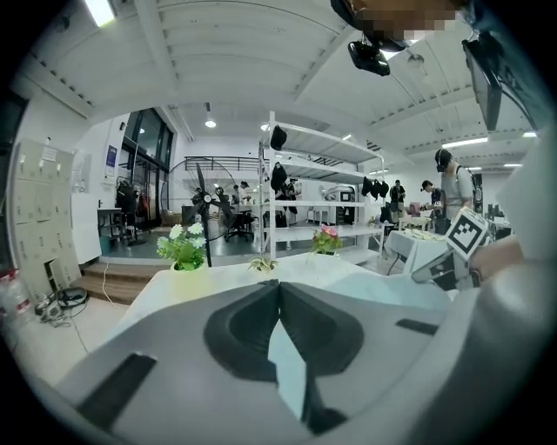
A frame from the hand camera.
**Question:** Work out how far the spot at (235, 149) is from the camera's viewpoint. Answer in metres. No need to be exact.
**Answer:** 6.5

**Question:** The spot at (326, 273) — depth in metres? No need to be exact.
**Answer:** 0.4

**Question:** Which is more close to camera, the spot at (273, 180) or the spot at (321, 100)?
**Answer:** spot at (273, 180)

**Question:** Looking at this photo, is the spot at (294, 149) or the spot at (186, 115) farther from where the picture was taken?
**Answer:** spot at (186, 115)

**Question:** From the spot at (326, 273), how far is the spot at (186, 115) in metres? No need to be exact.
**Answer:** 7.2

